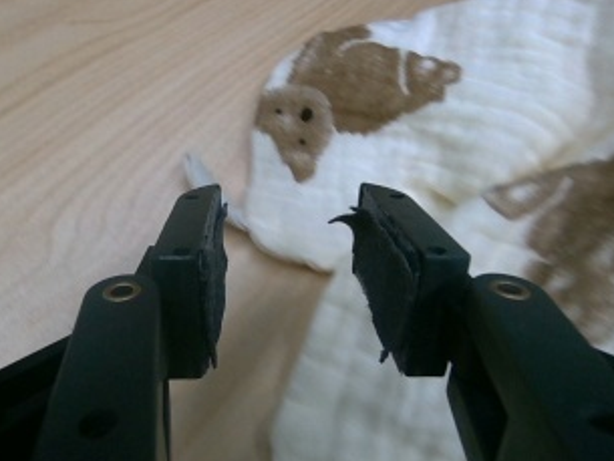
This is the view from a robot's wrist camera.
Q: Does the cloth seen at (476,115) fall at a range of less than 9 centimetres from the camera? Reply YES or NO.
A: NO
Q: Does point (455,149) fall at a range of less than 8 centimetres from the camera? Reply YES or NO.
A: NO
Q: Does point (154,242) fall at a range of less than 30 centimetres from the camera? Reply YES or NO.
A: YES
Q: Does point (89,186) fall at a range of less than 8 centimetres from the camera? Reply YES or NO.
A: NO
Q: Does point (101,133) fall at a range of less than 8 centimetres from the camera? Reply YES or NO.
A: NO
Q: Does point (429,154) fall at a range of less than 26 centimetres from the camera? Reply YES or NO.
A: YES
